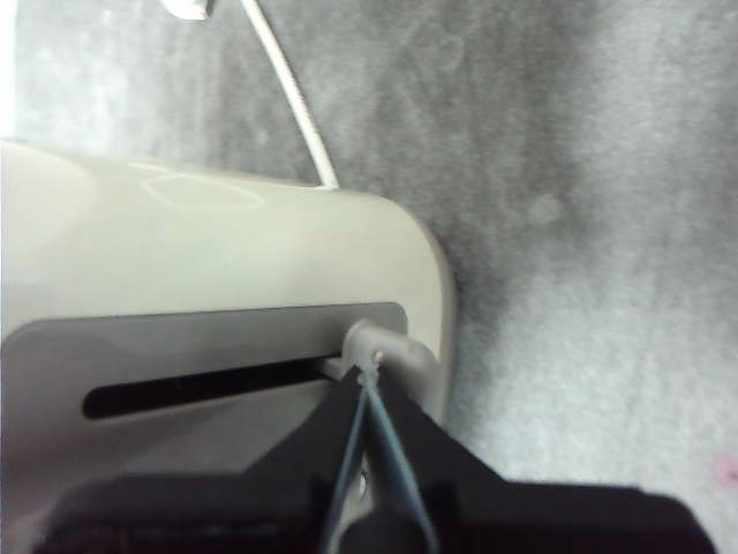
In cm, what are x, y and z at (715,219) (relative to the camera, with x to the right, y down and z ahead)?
(9.6, -1.6, 14.9)

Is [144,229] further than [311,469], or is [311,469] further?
[144,229]

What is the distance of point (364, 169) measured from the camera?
0.25 m

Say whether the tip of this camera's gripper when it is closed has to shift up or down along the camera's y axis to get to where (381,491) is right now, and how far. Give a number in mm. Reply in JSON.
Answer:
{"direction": "down", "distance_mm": 18}

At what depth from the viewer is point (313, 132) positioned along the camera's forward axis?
274mm

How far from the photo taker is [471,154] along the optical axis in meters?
0.20

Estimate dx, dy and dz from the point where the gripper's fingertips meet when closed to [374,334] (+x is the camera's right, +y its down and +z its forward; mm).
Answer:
(-1, -10, 10)

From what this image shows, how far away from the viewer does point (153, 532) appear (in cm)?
5.3

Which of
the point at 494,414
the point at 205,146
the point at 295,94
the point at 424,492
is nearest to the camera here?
the point at 424,492

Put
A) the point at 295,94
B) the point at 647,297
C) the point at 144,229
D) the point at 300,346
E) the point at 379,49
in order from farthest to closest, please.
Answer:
the point at 295,94
the point at 379,49
the point at 647,297
the point at 300,346
the point at 144,229

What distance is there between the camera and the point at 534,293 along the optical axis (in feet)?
0.62

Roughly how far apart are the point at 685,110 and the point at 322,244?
114mm

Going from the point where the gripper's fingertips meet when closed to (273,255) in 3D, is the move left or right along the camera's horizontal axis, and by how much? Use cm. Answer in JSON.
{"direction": "left", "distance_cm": 2.8}

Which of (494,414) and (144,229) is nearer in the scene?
(144,229)

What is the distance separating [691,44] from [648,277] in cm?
6.9

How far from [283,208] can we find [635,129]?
0.367ft

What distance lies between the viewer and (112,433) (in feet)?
0.35

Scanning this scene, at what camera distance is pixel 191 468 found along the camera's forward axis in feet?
0.39

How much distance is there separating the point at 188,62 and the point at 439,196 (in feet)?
0.85

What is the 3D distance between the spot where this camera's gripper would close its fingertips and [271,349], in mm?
28

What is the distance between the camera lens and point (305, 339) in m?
0.14

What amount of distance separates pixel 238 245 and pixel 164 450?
51mm

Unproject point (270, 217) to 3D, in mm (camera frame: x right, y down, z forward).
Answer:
(-30, -16, 146)

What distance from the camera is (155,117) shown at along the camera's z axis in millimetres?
421

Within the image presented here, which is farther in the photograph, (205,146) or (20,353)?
(205,146)

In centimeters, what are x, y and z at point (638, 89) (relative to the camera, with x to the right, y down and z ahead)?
(8.1, -5.8, 16.2)
